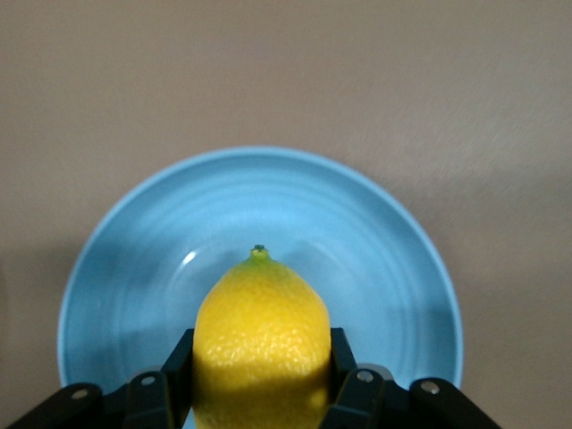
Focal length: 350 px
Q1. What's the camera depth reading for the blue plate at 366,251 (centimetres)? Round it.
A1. The z-distance from the camera to the blue plate at 366,251 is 18cm.

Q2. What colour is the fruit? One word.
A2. Yellow

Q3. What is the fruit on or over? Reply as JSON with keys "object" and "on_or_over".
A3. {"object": "fruit", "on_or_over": "blue plate"}

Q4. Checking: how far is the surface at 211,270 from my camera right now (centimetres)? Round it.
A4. Along the camera's viewing axis, the surface at 211,270 is 18cm out.

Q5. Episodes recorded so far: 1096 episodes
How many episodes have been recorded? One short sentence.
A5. 1096 episodes have been recorded so far.

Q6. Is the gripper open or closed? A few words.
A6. Closed around a lemon

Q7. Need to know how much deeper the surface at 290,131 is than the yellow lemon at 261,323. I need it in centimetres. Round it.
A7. The surface at 290,131 is farther from the camera than the yellow lemon at 261,323 by 6cm.

